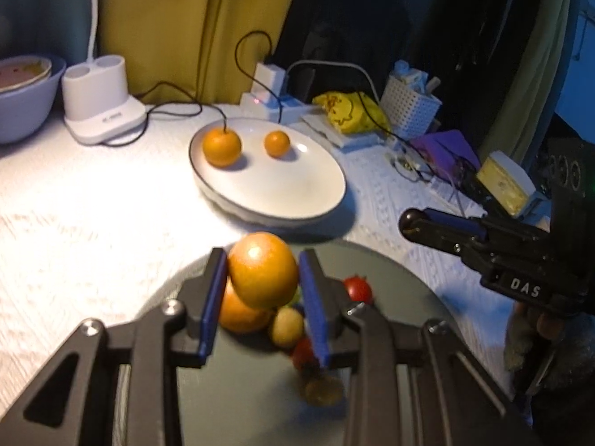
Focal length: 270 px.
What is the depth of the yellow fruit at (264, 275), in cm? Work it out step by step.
Real span ≈ 3.4 cm
Edge pixels: (254, 232), (272, 307)
Span in the image = √((272 − 254)² + (307 − 232)²) = 77 px
Depth = focal length × real span / span in the image = 270 × 3.4 / 77 = 11.9 cm
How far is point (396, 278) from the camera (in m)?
0.24
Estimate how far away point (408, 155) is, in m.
0.45
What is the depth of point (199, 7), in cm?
29.2
